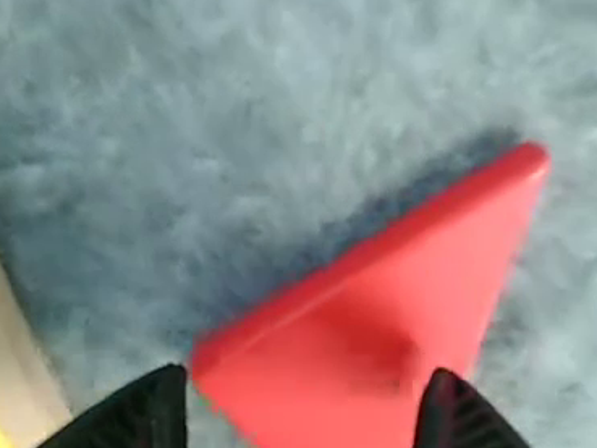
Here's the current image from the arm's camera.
- depth at the surface at (128, 235): 12.0 cm
- distance camera to the surface at (397, 54): 11.1 cm
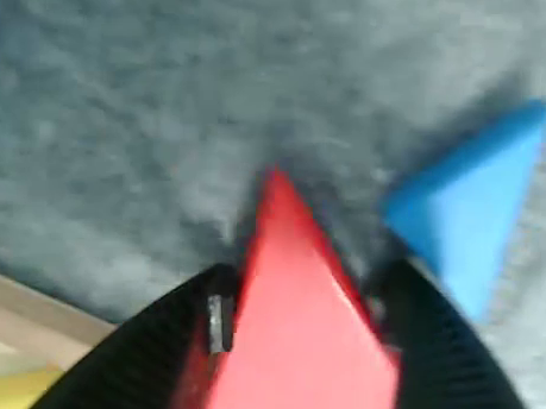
- depth at the surface at (76, 304): 12.2 cm
- distance camera to the surface at (344, 46): 9.1 cm
